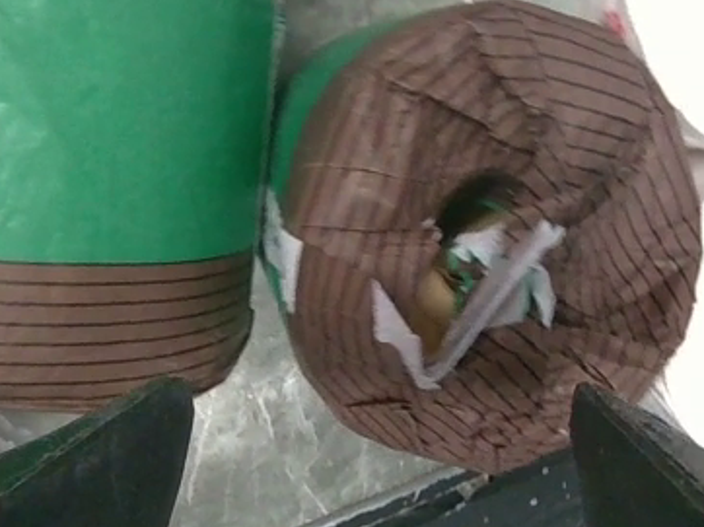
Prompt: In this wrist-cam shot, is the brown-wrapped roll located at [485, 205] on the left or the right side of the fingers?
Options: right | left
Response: right

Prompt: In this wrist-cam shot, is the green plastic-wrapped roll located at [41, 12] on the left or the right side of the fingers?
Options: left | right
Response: left

